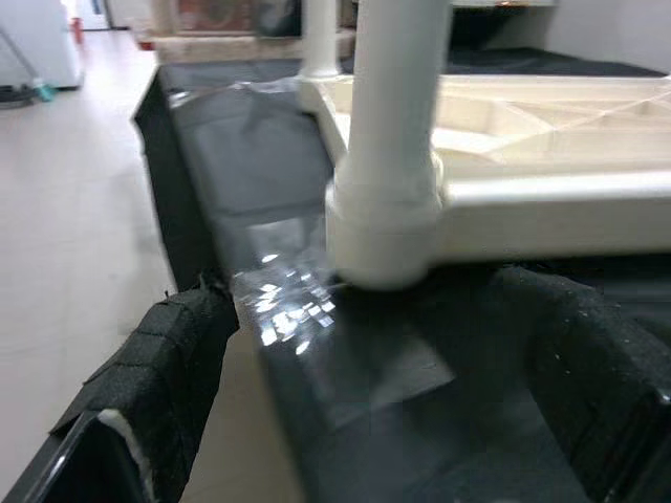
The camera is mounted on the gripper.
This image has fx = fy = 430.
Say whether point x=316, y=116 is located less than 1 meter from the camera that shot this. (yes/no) yes
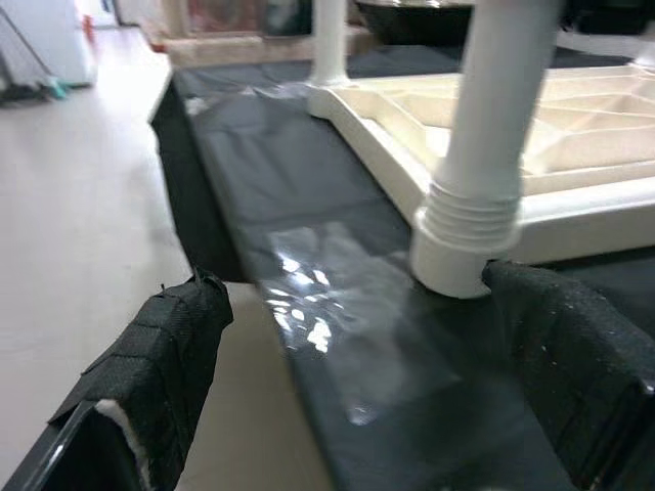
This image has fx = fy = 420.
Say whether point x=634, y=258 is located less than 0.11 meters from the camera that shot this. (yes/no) no
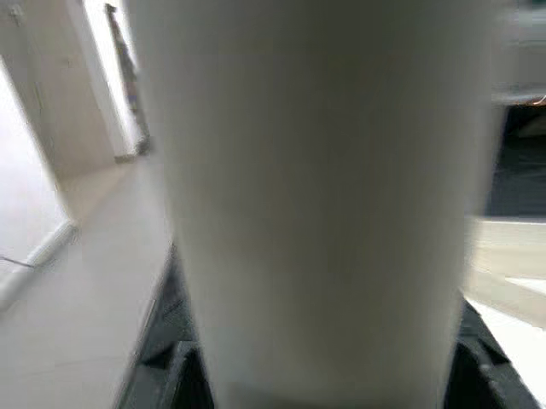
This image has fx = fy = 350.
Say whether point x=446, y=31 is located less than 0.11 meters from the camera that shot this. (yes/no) yes
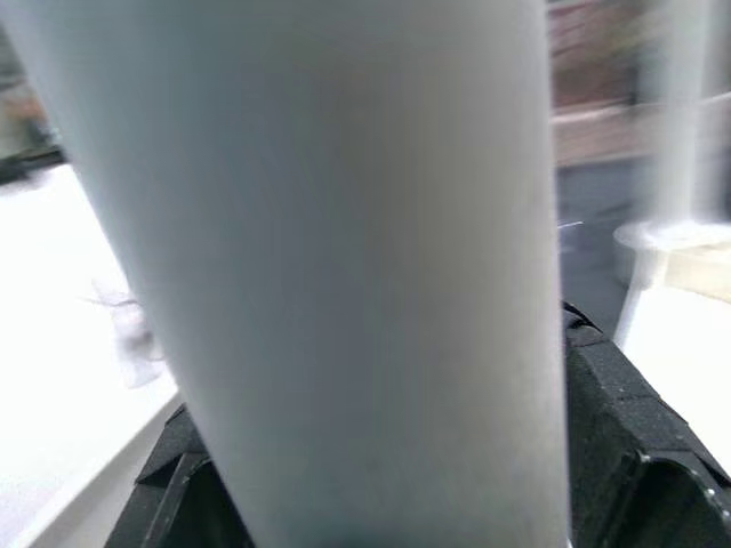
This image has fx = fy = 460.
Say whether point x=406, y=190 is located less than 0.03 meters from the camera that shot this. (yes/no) no
